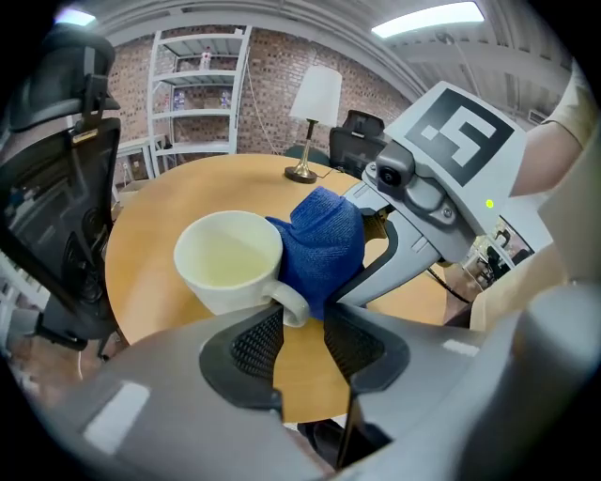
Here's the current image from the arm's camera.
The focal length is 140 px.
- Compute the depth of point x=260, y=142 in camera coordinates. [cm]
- Its depth is about 188 cm.
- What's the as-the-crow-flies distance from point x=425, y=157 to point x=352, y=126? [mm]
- Somewhere around 1132 mm.
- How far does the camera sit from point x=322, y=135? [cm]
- Its depth is about 208 cm.
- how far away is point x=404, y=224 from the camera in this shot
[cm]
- Point x=404, y=224 sits about 9 cm away.
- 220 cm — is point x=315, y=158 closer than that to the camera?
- Yep
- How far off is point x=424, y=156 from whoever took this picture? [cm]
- Roughly 6 cm.
